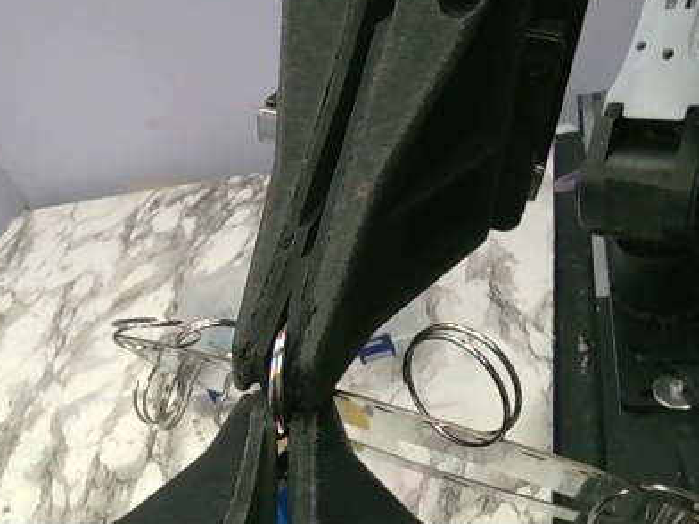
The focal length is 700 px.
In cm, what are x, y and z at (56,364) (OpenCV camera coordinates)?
(-28.6, 10.0, 66.2)

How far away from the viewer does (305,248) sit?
130 mm

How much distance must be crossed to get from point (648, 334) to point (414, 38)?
0.419 m

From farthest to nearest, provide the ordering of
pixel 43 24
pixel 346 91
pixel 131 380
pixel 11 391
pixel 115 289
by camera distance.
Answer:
pixel 43 24
pixel 115 289
pixel 11 391
pixel 131 380
pixel 346 91

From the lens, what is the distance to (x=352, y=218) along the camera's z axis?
126 millimetres

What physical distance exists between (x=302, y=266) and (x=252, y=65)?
70.3 cm

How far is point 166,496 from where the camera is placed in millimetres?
87

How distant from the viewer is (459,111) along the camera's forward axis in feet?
0.443

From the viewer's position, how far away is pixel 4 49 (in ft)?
2.734

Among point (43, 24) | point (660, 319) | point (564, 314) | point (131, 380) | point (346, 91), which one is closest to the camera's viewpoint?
point (346, 91)

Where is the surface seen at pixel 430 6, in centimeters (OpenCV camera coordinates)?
(1.3, -4.2, 12.1)

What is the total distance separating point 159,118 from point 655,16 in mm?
600

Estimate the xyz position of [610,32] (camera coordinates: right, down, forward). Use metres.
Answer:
(0.252, -0.220, 0.703)

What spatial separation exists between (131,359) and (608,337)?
1.351 ft

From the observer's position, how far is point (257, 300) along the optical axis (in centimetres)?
13.0

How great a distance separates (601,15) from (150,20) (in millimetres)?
467

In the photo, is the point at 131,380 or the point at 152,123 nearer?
the point at 131,380

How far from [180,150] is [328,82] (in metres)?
0.784

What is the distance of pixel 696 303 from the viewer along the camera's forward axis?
476 millimetres

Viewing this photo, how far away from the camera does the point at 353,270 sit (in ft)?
0.418

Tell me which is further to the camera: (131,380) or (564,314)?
(131,380)

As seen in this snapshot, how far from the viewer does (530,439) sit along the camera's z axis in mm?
452

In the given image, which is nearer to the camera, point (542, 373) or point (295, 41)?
point (295, 41)
